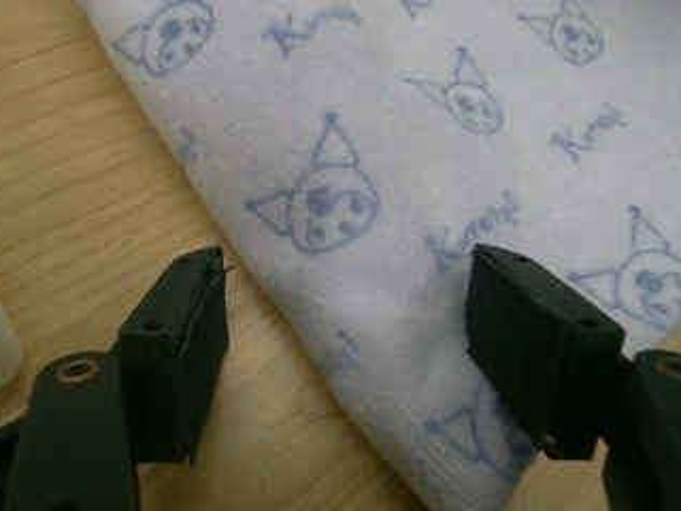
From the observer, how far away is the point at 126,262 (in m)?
0.11

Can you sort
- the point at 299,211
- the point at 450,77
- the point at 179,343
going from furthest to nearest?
1. the point at 450,77
2. the point at 299,211
3. the point at 179,343

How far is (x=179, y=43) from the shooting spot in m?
0.10

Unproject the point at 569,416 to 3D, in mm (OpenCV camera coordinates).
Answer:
(34, 24, 72)

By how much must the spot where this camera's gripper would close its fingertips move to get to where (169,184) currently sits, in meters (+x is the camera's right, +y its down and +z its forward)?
(-0.046, -0.025, 0.005)

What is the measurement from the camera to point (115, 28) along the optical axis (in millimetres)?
110

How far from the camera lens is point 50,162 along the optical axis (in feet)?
0.38

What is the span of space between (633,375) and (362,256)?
45 millimetres

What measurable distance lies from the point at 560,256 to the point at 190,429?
0.08 m

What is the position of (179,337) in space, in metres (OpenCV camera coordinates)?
(-0.024, 0.012, 0.066)

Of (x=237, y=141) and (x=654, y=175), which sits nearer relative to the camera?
(x=237, y=141)

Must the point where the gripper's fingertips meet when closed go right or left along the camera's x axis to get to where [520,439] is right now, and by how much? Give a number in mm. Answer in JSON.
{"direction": "right", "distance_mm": 32}

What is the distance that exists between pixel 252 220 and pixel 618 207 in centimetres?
8.0

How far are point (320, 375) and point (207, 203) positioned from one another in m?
0.05

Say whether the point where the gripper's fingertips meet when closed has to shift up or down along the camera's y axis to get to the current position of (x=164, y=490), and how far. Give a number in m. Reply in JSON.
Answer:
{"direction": "down", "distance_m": 0.041}

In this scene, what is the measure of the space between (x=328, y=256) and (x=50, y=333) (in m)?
0.07

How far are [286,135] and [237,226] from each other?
2.0 cm

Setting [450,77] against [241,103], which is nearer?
[241,103]

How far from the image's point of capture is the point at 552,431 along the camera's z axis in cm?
7.3

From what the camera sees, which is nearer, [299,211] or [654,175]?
[299,211]

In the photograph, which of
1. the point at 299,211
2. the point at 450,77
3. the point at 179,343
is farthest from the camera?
the point at 450,77

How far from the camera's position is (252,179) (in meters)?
0.09

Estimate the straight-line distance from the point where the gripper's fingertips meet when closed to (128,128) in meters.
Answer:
0.07

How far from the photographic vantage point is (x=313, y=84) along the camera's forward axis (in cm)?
9.1

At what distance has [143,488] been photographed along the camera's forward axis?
0.287 feet

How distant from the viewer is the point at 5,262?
10.1cm

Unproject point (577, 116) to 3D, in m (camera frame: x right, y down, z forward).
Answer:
(0.058, -0.034, 0.119)
